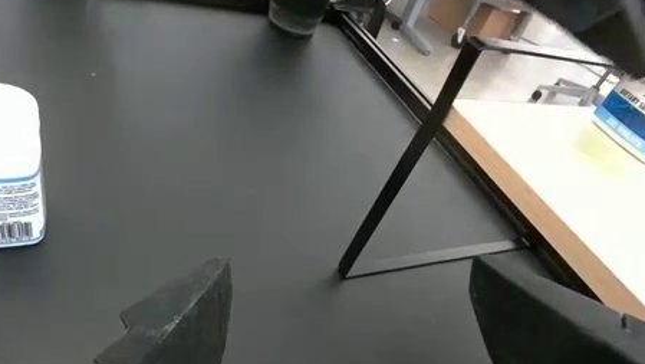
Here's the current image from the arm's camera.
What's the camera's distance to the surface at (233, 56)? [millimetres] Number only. 518
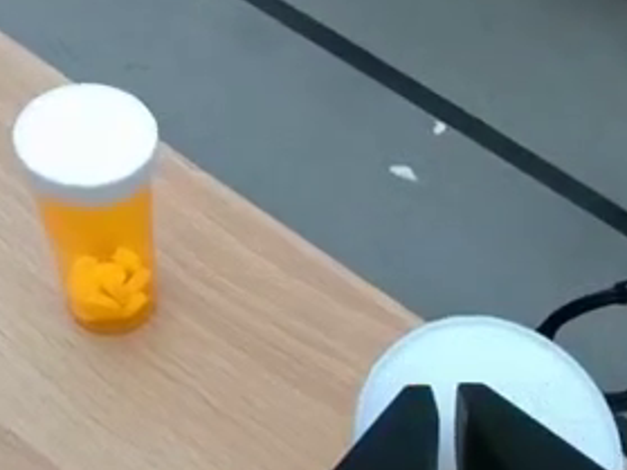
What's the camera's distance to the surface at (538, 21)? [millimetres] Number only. 1988
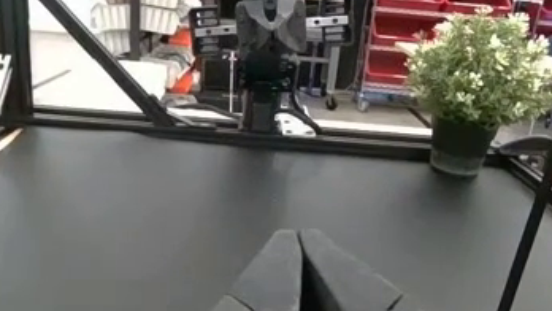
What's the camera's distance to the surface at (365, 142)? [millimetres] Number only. 777
